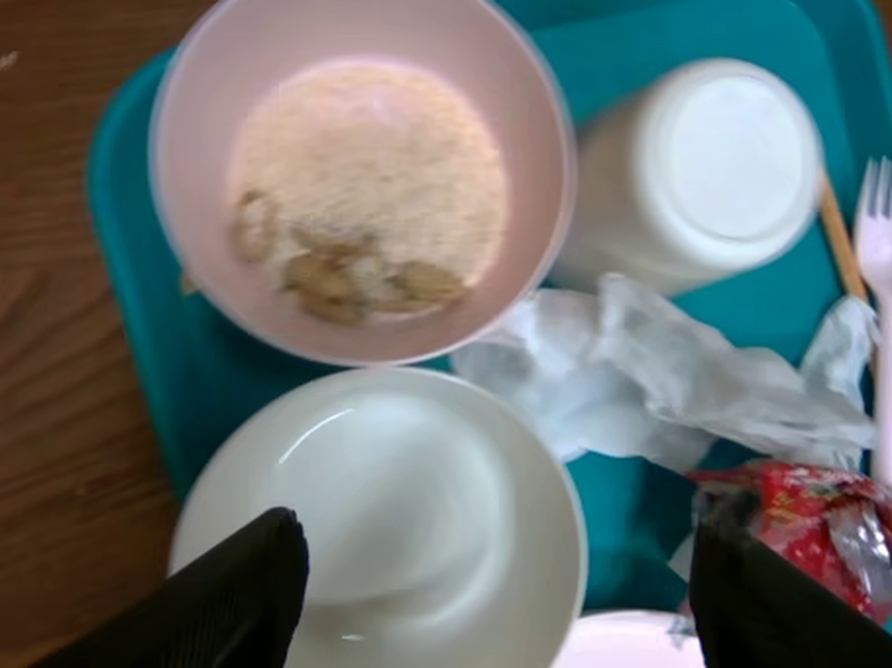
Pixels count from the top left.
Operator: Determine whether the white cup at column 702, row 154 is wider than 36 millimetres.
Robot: Yep.
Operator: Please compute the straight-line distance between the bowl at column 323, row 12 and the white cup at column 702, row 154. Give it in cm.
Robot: 11.9 centimetres.
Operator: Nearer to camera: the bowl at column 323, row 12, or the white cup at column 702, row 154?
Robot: The white cup.
